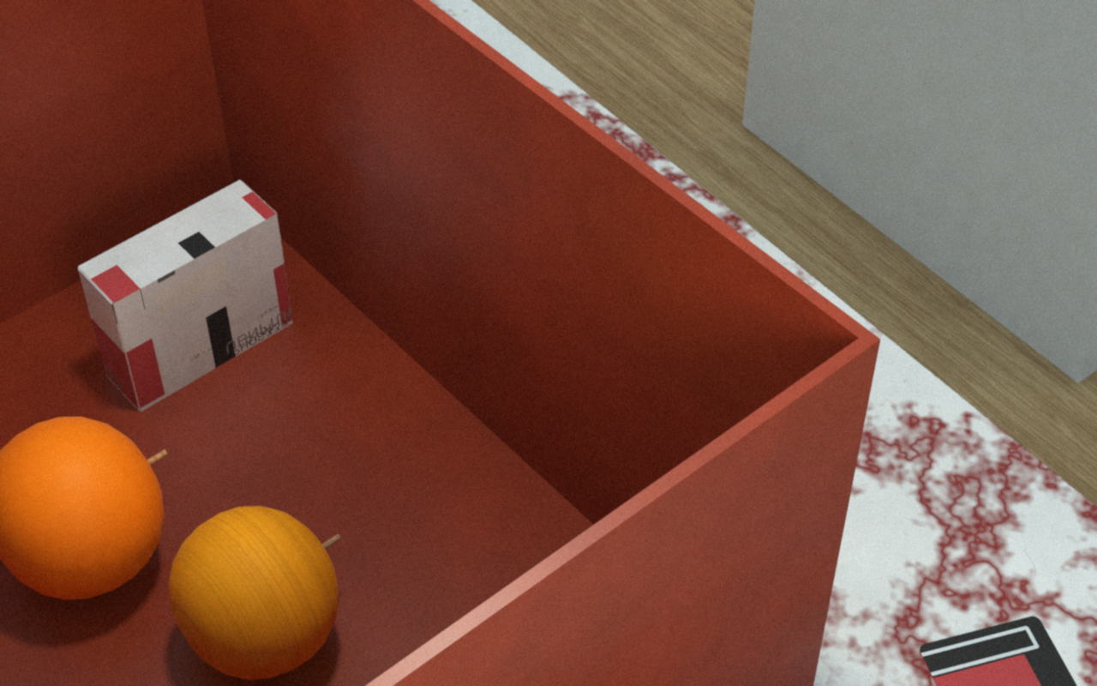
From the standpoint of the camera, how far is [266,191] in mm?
900

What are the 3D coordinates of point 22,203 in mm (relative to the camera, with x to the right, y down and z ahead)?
(-239, -63, 843)

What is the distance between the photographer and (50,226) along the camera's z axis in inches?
33.95

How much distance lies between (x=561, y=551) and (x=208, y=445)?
1.126 feet

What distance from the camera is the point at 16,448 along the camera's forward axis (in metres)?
0.735

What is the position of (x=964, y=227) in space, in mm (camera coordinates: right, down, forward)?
(478, -132, 2126)

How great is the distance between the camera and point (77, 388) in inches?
33.44

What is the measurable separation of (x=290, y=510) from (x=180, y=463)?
0.188ft

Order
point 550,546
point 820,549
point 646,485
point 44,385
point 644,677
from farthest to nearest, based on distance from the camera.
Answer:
1. point 44,385
2. point 550,546
3. point 646,485
4. point 820,549
5. point 644,677

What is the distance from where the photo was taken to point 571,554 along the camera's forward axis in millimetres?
520

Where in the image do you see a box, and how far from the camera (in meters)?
(188, 294), 0.815 meters

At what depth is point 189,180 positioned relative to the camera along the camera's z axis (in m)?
0.907

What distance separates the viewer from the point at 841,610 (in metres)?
0.770

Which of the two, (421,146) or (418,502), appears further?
(418,502)

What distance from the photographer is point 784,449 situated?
574mm

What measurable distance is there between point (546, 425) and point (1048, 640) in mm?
225

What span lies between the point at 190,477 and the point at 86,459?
9.0 cm
